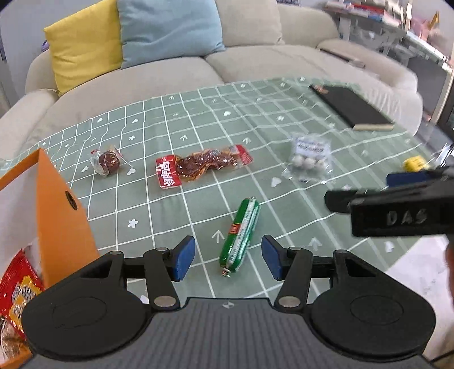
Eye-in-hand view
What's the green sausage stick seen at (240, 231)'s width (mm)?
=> 23
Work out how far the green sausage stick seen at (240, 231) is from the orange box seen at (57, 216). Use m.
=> 0.178
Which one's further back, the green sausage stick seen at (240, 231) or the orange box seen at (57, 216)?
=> green sausage stick
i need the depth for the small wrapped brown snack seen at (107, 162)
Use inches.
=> 11.2
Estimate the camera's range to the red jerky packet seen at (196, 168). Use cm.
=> 28.4
